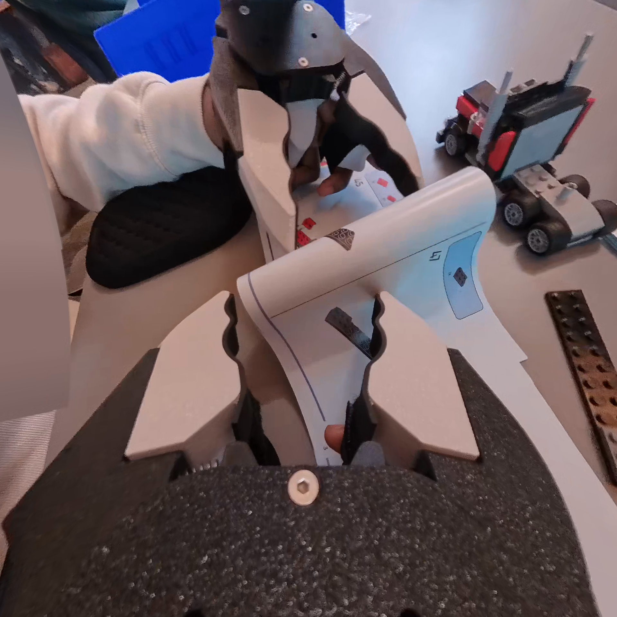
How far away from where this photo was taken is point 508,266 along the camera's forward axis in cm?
16.7

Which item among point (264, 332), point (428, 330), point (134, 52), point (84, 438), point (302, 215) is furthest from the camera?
point (134, 52)

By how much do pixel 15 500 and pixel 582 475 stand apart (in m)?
0.354

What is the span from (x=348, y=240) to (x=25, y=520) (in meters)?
0.259

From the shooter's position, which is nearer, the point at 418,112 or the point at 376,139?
the point at 376,139

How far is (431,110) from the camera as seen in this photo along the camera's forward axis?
24.2cm

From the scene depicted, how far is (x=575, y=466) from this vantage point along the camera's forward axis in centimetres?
12.1

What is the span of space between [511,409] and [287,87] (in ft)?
0.715

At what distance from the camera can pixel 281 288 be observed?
0.405ft

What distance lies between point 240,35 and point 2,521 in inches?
13.91

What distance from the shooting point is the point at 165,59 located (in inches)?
12.01

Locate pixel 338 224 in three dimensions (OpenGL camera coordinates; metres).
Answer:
(0.025, 0.071, -0.217)

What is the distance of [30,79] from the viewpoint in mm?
2442

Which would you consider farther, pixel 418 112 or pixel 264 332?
pixel 418 112

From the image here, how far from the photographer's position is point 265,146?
13.8 cm

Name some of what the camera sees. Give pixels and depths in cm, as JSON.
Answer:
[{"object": "studded black plate", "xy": [587, 363], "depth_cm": 13.2}, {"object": "truck", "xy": [531, 147], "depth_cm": 15.6}, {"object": "sleeve", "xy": [110, 133], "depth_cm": 24.3}]

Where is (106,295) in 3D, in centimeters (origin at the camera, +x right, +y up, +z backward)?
(-20.3, 1.3, -26.1)

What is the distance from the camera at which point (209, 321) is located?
0.332ft
